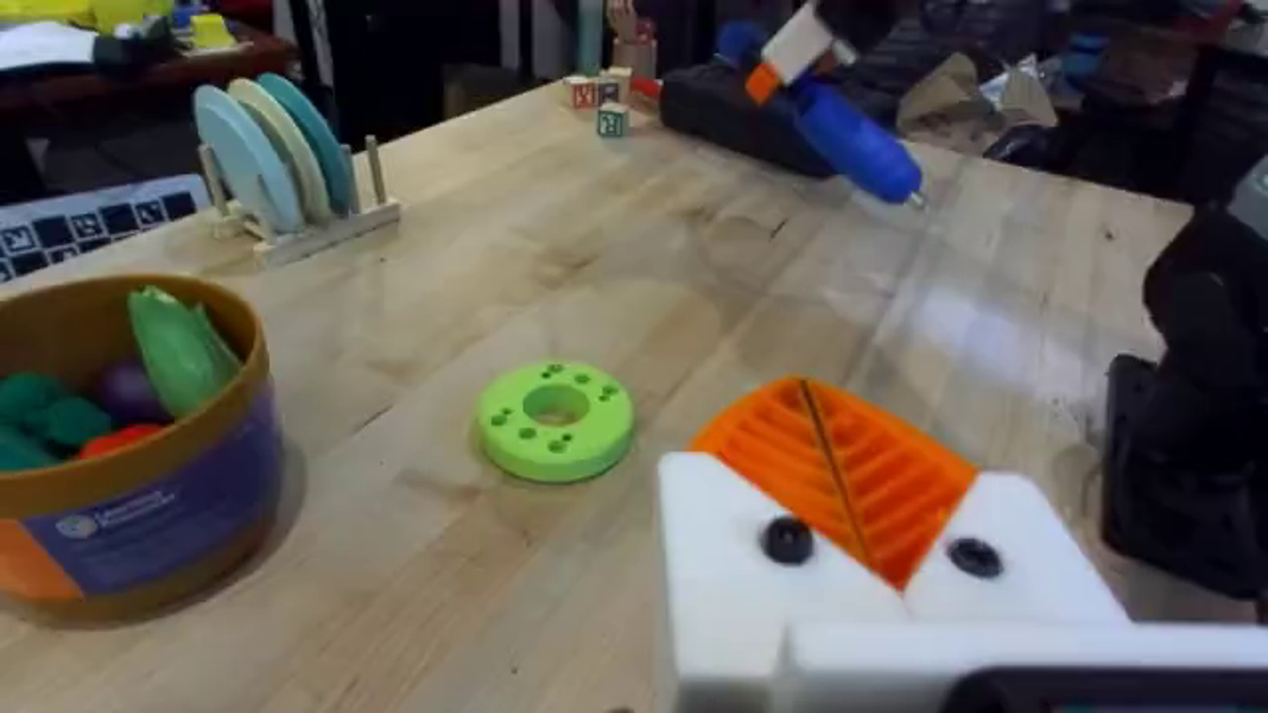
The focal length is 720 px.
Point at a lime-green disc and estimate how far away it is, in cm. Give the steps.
Pixel: (557, 407)
Edges: (478, 422), (633, 422)
Size in the image = 633 − 478 = 155 px
True size ≈ 8.5 cm
Depth = focal length × true size / size in the image = 720 × 8.5 / 155 = 39.5 cm
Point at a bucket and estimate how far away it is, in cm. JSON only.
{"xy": [129, 523], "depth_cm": 27.2}
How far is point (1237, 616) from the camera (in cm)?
34.7
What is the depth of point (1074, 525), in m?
0.391
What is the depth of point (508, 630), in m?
0.316
